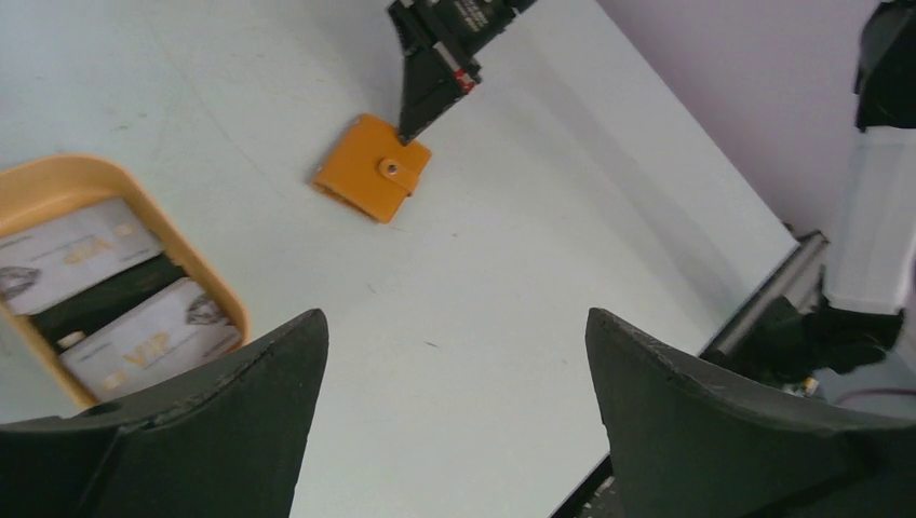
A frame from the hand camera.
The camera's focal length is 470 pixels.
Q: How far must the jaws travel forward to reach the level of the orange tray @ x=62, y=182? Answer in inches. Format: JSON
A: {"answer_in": 6}
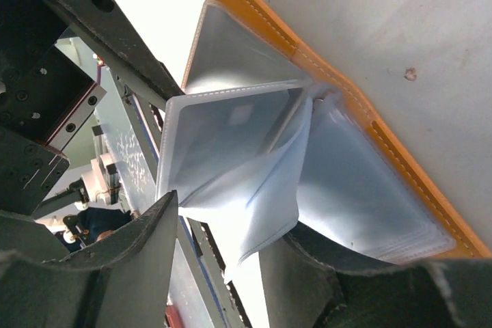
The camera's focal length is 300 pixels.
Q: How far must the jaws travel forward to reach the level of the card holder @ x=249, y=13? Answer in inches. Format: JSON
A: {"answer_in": 2}
